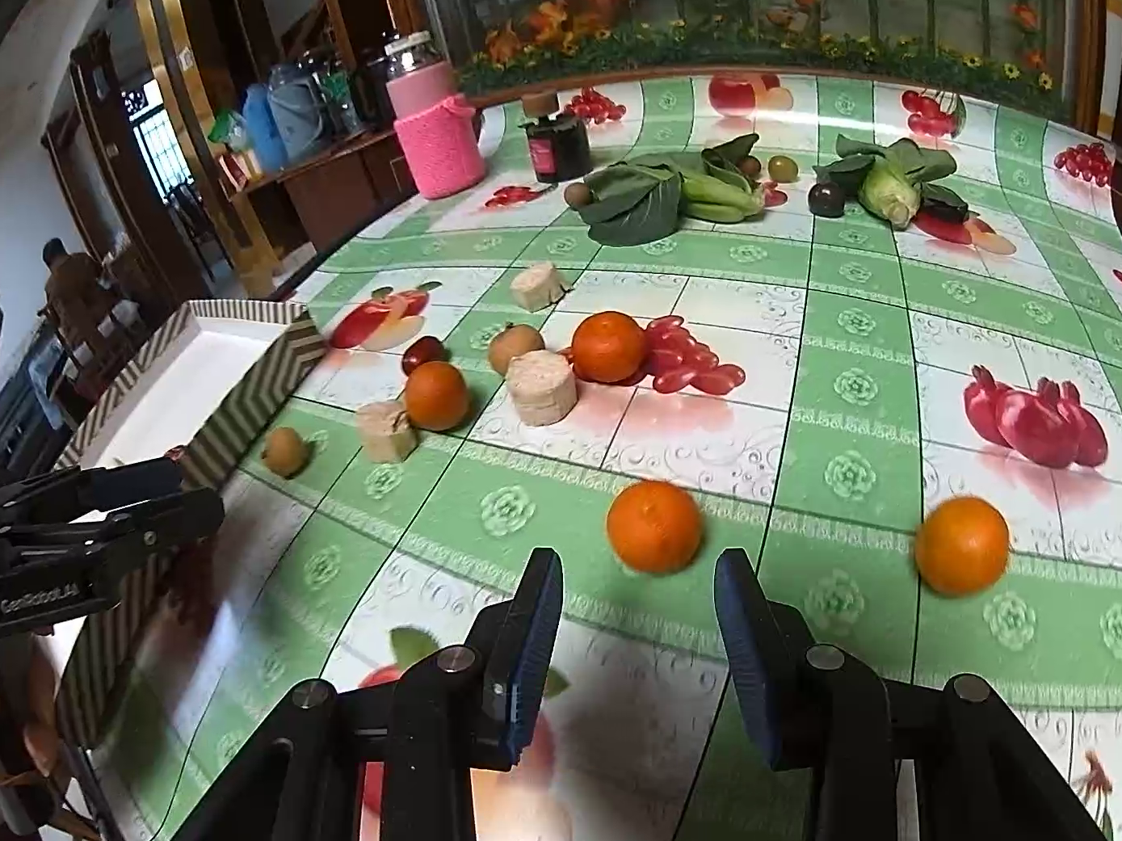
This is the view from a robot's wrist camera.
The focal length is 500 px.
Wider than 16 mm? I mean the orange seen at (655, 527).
Yep.
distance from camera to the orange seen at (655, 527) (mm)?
Roughly 152 mm.
